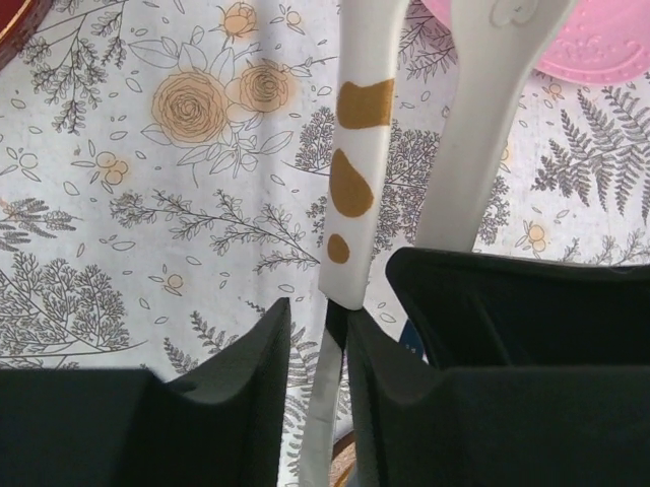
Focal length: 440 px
### The spot at pixel (x=441, y=456) or the spot at pixel (x=82, y=61), farther from camera?
The spot at pixel (x=82, y=61)

### What depth would a depth sensor at the camera report for the spot at pixel (x=289, y=379) in centimeters?
Roughly 23.8cm

### depth of the spot at pixel (x=219, y=276)
I need it in centimeters.
Roughly 23.3cm

